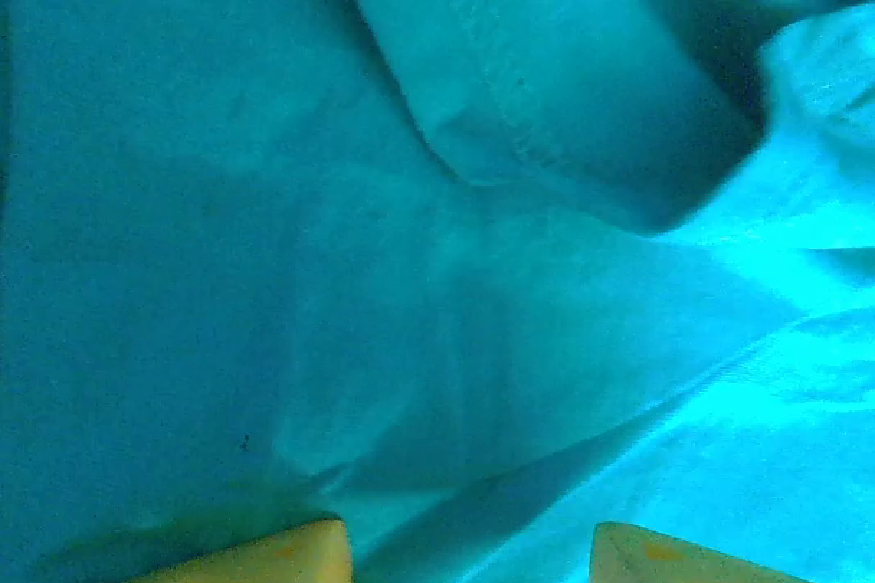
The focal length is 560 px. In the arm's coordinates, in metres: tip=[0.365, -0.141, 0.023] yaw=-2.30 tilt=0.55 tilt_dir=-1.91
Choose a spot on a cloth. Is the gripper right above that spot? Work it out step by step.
Cloth: at (471, 279)
Where the gripper would land: (465, 548)
Gap right in the picture ≈ 0.002 m
Gap up in the picture ≈ 0.044 m
Picture right, in the arm's axes = (cos(yaw), sin(yaw)) = (cos(-2.30), sin(-2.30)) = (-0.666, -0.746)
Picture up, in the arm's axes = (-sin(yaw), cos(yaw)) = (0.746, -0.666)
Move = gap right × picture right + gap up × picture up = 0.002 × (-0.666, -0.746) + 0.044 × (0.746, -0.666) = (0.031, -0.031) m
New position = tip + move = (0.365, -0.141) + (0.031, -0.031) = (0.396, -0.172) m
Distance to move = √(0.031² + (-0.031)²) = 0.044 m
Lined up (within 0.02 m)? 0.044 ≥ 0.02, so no
